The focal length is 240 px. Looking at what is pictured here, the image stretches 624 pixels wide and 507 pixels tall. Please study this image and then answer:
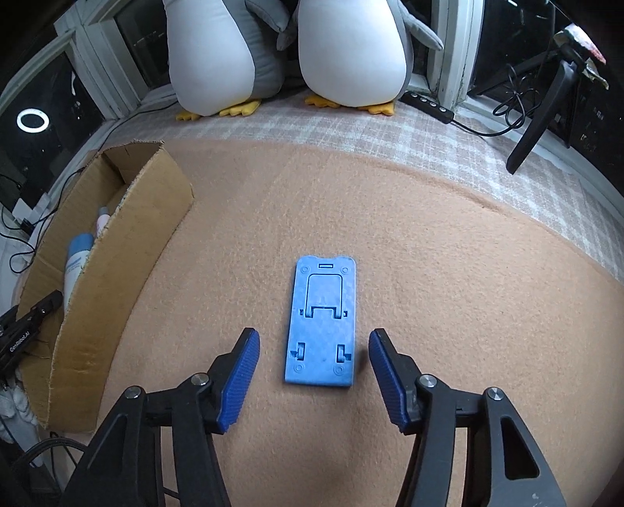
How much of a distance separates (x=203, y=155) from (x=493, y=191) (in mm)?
293

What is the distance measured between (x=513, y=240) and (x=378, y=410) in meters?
0.164

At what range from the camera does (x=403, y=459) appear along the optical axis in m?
0.099

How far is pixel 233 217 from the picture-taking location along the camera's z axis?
0.584ft

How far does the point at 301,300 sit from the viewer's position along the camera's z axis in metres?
0.139

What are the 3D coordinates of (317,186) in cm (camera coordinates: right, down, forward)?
(0.3, -6.6, 18.1)

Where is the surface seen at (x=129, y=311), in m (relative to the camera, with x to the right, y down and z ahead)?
(-0.149, 0.033, 0.151)

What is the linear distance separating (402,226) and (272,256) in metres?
0.092

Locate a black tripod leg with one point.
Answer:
[538,121]

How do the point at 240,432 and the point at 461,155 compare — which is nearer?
the point at 240,432

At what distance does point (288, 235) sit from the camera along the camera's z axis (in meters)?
0.165

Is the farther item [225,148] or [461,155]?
[225,148]

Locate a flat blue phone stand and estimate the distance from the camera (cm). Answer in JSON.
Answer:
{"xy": [322, 324], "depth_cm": 13.1}

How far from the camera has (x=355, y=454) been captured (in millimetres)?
105

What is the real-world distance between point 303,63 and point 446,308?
271 millimetres

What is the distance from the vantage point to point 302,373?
0.394ft

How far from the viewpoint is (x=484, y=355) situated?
11.6 cm

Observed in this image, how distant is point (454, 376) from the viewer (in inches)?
4.52

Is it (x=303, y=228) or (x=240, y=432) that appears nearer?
(x=240, y=432)
